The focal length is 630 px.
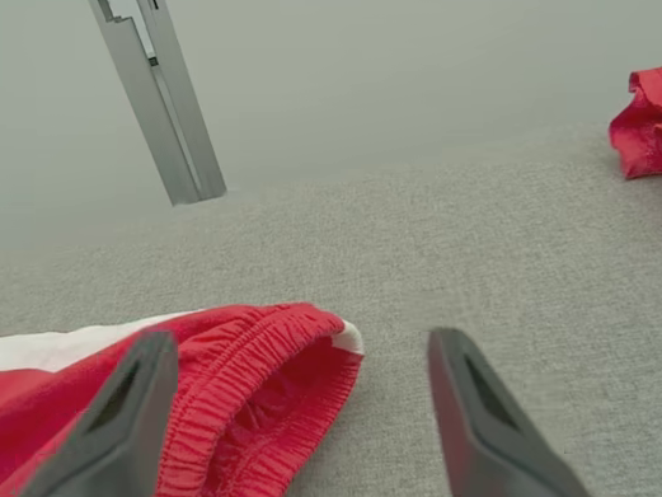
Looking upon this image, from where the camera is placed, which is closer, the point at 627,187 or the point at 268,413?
the point at 268,413

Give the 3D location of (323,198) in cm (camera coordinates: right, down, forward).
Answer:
(-0.6, -3.2, 42.4)

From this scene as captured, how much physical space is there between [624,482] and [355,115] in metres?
0.608

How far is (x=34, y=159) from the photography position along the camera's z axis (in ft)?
2.522

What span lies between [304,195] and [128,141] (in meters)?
0.410

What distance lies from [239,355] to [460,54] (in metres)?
0.611

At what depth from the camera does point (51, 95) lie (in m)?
0.732

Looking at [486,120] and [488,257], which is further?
[486,120]

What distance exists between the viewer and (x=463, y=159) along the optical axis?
43.7 cm

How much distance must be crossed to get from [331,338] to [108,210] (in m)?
0.651

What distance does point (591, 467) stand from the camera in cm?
20.3

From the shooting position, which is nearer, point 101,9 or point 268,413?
point 268,413

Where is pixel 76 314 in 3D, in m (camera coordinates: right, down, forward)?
(-0.144, 0.037, 0.345)

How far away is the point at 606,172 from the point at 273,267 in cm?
19.2

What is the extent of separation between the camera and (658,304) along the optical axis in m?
0.260

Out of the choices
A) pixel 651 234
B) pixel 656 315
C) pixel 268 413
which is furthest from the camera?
pixel 651 234

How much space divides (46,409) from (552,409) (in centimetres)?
17.6

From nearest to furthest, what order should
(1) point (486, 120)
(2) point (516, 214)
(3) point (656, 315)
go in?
(3) point (656, 315) < (2) point (516, 214) < (1) point (486, 120)

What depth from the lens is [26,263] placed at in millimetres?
432

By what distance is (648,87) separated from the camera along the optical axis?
366 millimetres

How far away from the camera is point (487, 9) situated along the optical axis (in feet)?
2.312

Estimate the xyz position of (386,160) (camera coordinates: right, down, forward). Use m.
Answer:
(0.066, -0.105, 0.783)

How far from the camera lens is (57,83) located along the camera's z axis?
72.6cm
